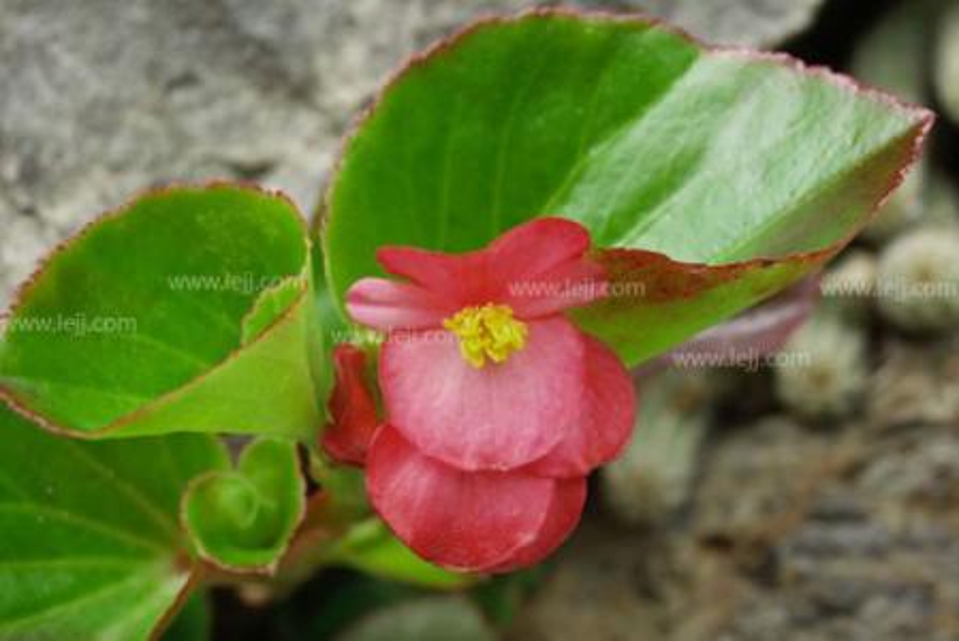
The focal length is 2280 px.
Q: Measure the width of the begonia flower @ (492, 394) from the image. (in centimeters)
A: 3.2 cm
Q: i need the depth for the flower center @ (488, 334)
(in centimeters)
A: 21.6 cm
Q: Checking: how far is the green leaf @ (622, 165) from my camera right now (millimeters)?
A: 242 mm
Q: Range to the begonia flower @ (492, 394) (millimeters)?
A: 216 mm
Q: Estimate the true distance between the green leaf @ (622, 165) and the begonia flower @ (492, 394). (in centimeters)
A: 3.8 cm
